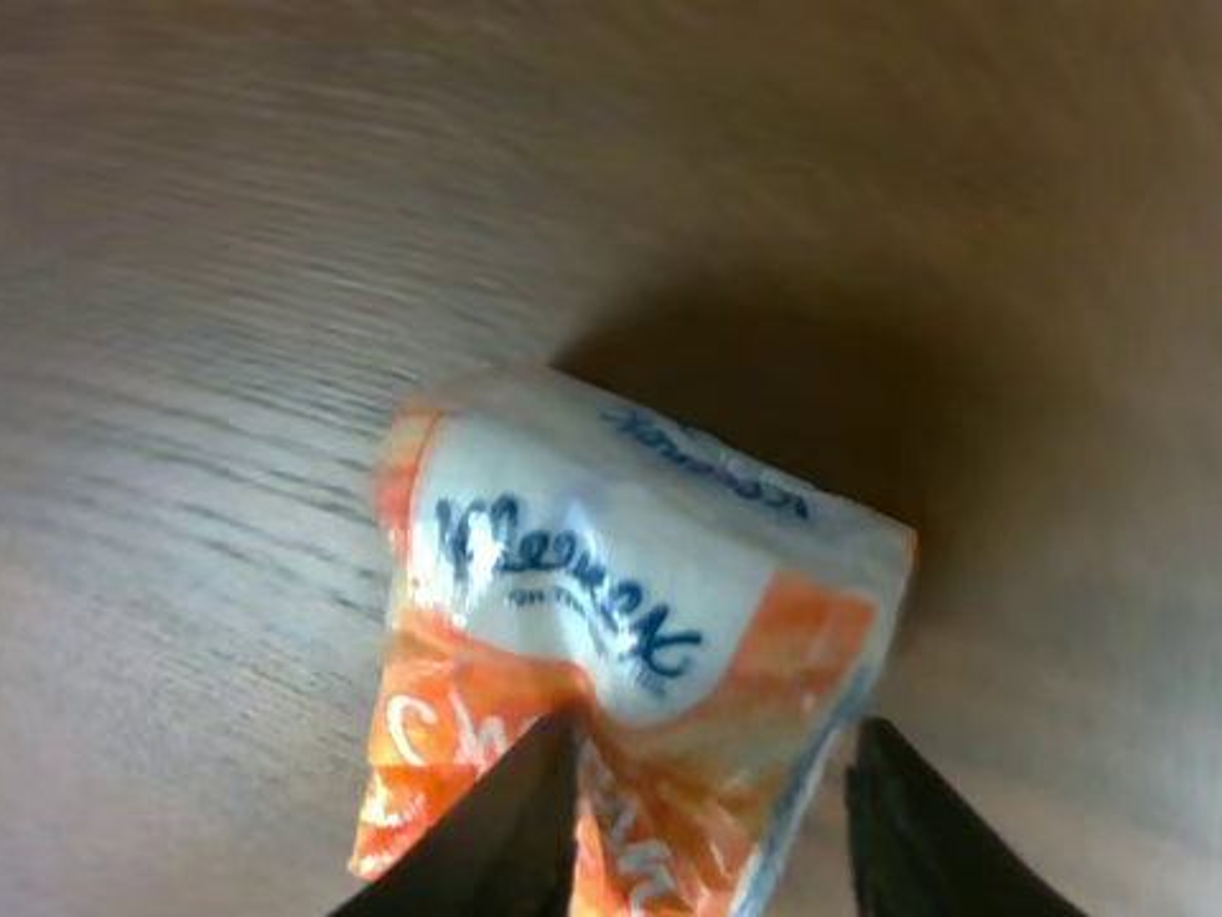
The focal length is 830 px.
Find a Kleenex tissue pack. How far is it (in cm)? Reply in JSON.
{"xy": [630, 625], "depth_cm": 7.8}
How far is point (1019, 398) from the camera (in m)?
0.088
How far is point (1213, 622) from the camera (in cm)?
8.9
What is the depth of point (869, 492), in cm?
9.7
